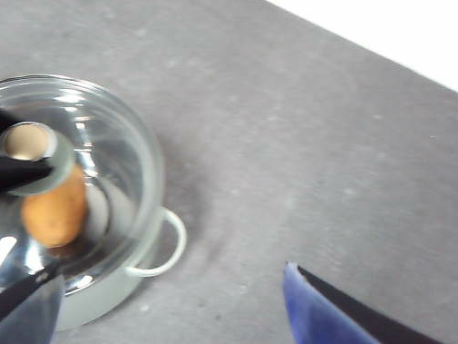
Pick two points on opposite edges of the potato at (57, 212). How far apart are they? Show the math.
Real size ≈ 6.9 cm
Edge pixels: (28, 232), (86, 195)
Apparent size = √((86 - 28)² + (232 - 195)²) = 69 px
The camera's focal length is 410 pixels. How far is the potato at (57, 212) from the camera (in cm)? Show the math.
Depth = focal length · real size / apparent size = 410 · 6.9 / 69 = 41.0 cm
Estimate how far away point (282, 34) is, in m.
0.704
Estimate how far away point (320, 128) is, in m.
0.617
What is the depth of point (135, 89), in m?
0.627
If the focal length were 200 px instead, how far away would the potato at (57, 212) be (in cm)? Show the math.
Depth = focal length · real size / apparent size = 200 · 6.9 / 69 = 20.0 cm
